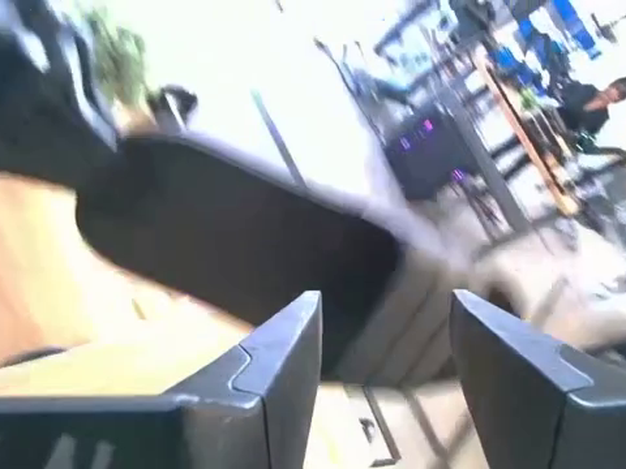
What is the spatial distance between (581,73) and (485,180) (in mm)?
1221

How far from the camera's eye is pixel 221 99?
2.28 metres

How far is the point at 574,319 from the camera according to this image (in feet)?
11.49

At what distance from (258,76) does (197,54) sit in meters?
0.42

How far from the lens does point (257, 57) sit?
2.69m

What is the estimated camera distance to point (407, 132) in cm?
329.3

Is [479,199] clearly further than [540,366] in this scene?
Yes

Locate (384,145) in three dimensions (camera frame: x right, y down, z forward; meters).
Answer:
(0.573, -0.713, 3.344)

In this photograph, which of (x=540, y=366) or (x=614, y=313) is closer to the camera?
(x=540, y=366)

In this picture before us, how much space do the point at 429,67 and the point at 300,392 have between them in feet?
12.72

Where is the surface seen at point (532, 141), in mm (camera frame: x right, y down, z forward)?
(1601, -680, 2940)

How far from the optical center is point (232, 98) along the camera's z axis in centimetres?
235.0

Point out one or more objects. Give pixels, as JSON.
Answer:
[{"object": "slide", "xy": [226, 248]}]

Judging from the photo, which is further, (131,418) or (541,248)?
(541,248)

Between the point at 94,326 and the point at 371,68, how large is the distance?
3.54m

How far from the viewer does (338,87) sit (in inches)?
128.79

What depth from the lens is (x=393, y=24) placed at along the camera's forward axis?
3.66 metres

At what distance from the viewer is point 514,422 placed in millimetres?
70
